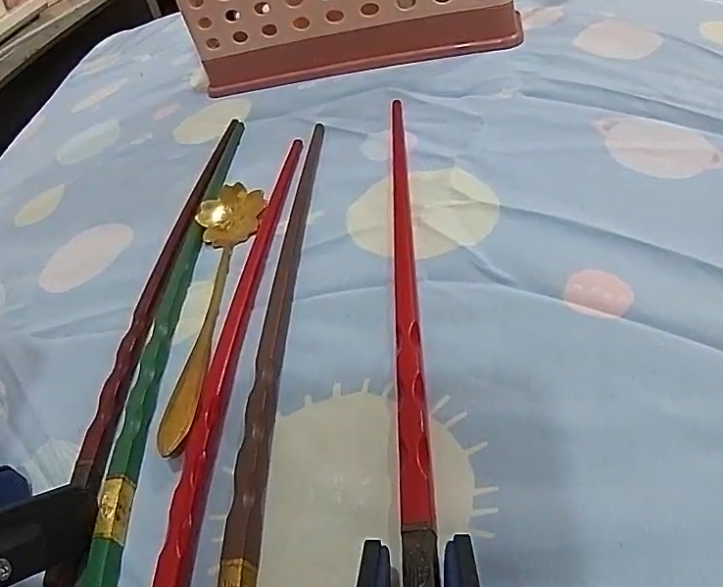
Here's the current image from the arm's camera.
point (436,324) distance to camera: 6.6 inches.
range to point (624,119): 8.8 inches.
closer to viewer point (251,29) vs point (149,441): Point (149,441).
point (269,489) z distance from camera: 5.6 inches.
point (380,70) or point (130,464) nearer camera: Point (130,464).
